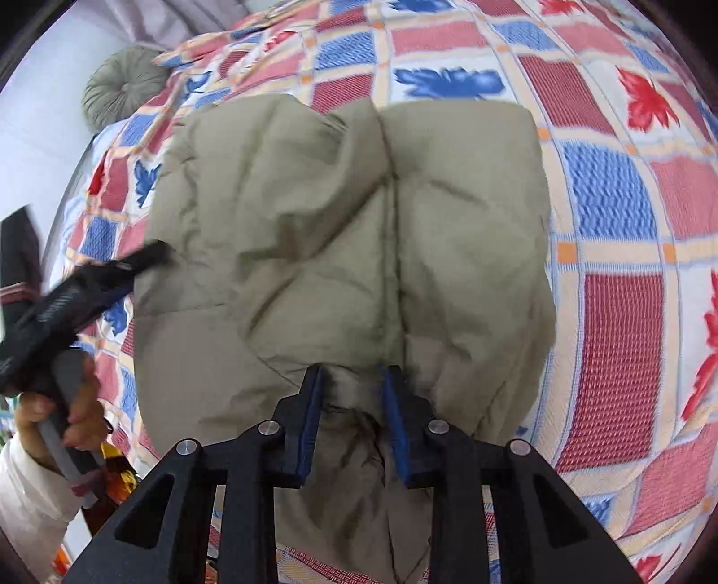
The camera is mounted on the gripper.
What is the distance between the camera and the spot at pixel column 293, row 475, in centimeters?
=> about 6 cm
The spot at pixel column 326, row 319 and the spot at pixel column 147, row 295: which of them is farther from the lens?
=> the spot at pixel column 147, row 295
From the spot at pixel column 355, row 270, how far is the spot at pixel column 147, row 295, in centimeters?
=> about 16 cm
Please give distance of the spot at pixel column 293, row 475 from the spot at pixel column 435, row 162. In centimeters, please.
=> about 14 cm
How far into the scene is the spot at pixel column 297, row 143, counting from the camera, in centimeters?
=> about 12 cm
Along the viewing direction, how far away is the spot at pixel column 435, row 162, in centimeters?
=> about 12 cm
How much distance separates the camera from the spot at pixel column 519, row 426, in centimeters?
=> about 15 cm
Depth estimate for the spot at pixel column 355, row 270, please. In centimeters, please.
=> about 12 cm
